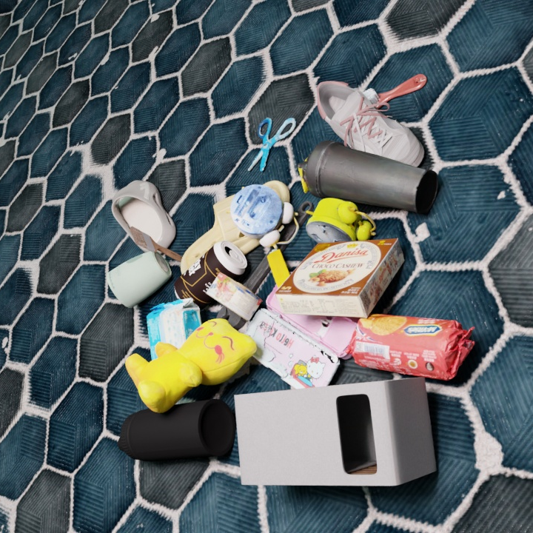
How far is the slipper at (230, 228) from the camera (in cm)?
124.1
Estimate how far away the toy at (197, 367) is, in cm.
106.6
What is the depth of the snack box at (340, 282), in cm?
100.1
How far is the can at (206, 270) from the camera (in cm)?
120.3
